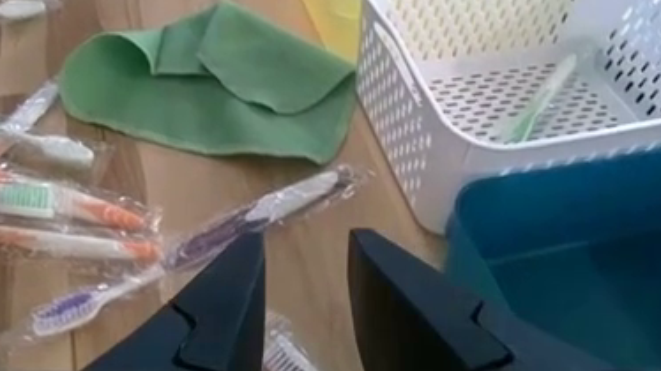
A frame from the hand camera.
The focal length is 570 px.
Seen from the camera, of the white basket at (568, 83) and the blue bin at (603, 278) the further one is the white basket.
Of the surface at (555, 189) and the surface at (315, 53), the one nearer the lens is the surface at (555, 189).
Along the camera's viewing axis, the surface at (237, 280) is 8 centimetres out.
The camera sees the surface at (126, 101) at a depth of 34 centimetres.
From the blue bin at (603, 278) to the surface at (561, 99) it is 13 centimetres.
